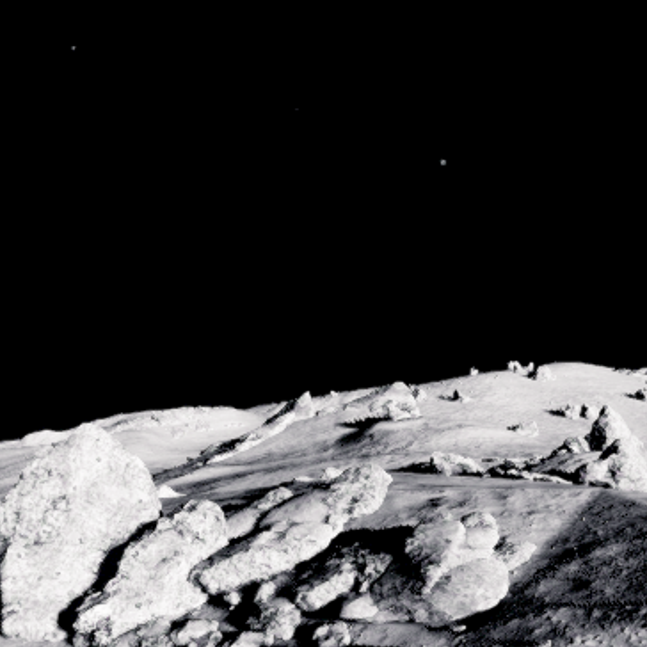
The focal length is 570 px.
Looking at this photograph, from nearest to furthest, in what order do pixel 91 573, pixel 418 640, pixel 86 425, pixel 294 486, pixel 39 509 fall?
1. pixel 418 640
2. pixel 91 573
3. pixel 39 509
4. pixel 86 425
5. pixel 294 486

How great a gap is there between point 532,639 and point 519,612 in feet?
2.54

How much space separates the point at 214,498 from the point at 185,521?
6.05m

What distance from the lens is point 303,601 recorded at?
25.1 feet

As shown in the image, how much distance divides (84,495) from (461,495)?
748cm

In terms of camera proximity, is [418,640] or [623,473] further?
[623,473]

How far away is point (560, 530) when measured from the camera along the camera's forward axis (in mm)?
9852

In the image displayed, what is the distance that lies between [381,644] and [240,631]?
6.92 ft

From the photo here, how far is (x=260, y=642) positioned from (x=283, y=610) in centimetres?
69

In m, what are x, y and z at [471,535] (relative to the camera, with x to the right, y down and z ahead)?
(1.93, 2.95, 8.04)

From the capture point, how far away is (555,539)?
949 centimetres

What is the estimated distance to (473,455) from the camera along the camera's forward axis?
72.8 meters

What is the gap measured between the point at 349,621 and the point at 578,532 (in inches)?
168

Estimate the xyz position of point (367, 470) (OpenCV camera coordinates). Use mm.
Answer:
(770, 3037, 11627)

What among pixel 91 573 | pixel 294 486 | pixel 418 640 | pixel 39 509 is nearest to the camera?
pixel 418 640

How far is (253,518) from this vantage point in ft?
35.4

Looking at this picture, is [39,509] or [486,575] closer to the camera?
[486,575]

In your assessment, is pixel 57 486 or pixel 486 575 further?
pixel 57 486

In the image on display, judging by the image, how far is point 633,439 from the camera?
39.5 m

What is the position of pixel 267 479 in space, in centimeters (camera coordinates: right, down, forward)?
(-707, 1880, 6617)

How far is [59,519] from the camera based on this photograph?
1004 centimetres

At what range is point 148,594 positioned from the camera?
834 centimetres

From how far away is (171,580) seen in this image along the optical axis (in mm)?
8499
